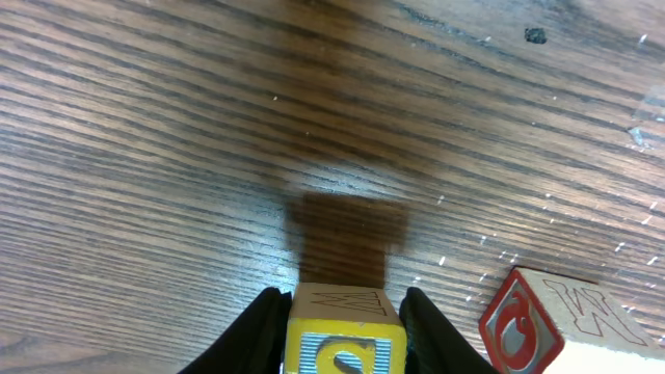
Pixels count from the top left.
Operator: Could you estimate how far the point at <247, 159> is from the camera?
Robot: That's 9.5 cm.
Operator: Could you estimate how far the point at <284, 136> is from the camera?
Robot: That's 9.1 cm.
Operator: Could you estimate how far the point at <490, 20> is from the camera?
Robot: That's 7.6 cm.
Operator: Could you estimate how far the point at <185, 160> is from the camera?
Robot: That's 9.6 cm.
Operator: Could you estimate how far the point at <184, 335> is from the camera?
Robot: That's 13.0 cm.
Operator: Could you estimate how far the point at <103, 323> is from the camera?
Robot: That's 12.8 cm.
